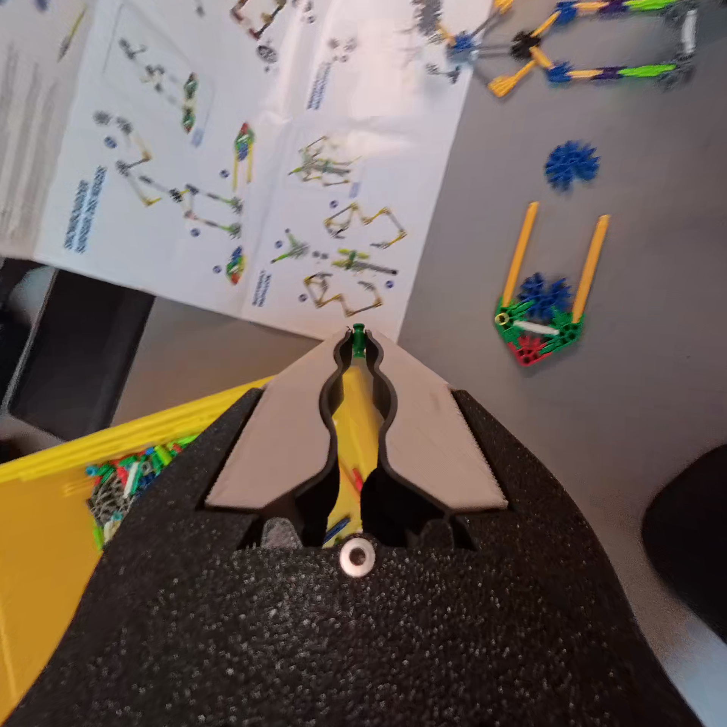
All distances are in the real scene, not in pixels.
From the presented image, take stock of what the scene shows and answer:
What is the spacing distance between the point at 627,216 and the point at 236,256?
32.6 centimetres

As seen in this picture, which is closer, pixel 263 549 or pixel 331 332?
pixel 263 549

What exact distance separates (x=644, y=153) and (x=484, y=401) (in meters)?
0.23

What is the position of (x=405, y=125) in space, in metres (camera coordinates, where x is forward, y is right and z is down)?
(0.267, 0.037, -0.208)

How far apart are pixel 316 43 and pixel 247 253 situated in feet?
0.66

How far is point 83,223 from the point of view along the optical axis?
8.90 inches

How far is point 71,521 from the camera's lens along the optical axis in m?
0.27

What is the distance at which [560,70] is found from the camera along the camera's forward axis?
245 mm

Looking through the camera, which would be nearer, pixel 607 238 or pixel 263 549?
pixel 263 549

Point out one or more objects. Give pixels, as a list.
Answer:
- short green rod (358, 341)

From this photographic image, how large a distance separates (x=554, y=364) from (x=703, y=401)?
106 millimetres

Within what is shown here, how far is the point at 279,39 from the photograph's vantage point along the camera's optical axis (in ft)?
0.91

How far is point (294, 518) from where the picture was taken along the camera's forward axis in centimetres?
6.7

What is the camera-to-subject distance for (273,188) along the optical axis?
0.911ft

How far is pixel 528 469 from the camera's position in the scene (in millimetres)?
72

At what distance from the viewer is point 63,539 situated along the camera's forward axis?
25.8 centimetres

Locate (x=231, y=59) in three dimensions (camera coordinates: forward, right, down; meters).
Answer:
(0.261, -0.113, -0.260)

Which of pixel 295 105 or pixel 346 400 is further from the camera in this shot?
pixel 295 105
